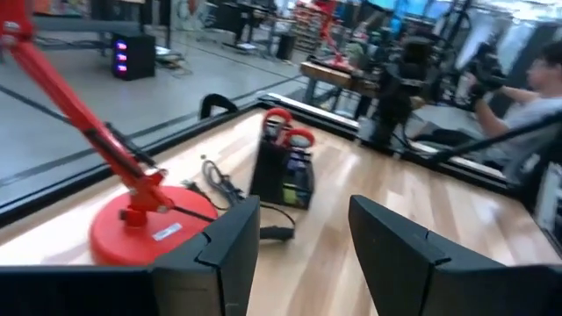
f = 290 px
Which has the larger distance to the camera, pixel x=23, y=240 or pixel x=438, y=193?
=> pixel x=438, y=193
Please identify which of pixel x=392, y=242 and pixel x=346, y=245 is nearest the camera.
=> pixel x=392, y=242
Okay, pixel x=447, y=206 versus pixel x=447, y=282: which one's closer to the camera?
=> pixel x=447, y=282
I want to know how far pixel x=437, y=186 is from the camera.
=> about 65.6 centimetres
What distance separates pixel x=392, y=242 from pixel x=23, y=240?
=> about 39.4 centimetres
